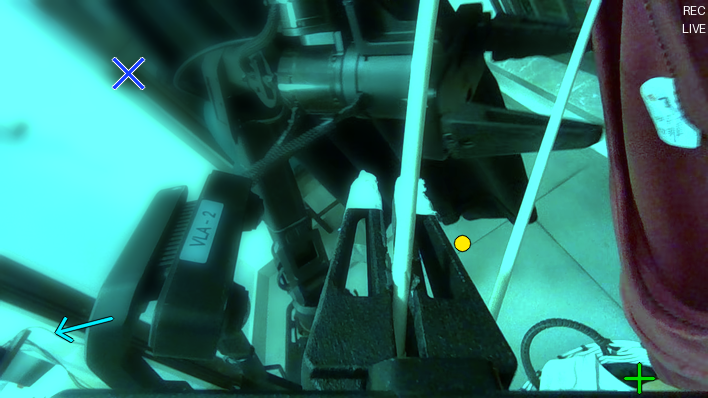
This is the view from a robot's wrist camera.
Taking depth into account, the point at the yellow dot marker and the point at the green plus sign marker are 78.4 cm apart.
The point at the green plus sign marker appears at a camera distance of 50.9 cm.
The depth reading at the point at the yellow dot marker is 128.6 cm.
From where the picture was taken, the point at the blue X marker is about 117.9 cm away.
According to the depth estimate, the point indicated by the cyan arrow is 102.6 cm from the camera.
